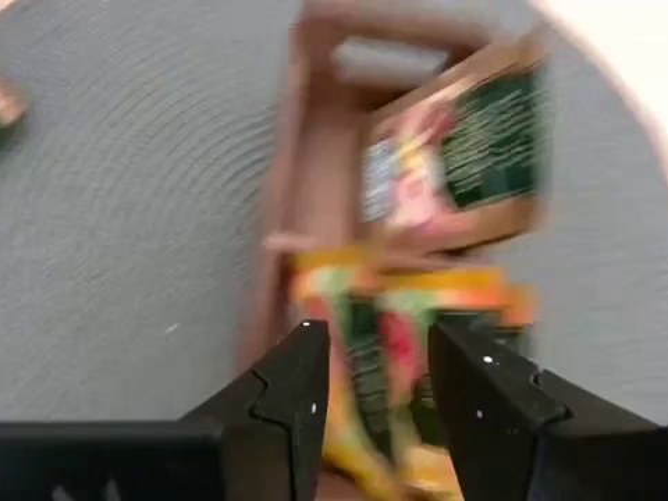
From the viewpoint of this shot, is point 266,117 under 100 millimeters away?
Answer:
no
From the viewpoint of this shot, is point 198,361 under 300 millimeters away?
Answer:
yes
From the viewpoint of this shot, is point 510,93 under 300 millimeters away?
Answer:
yes
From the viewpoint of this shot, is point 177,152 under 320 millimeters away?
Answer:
yes
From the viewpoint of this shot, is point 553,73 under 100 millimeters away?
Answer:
no
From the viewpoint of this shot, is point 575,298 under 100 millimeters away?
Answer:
no
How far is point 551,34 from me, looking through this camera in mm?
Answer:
241 millimeters
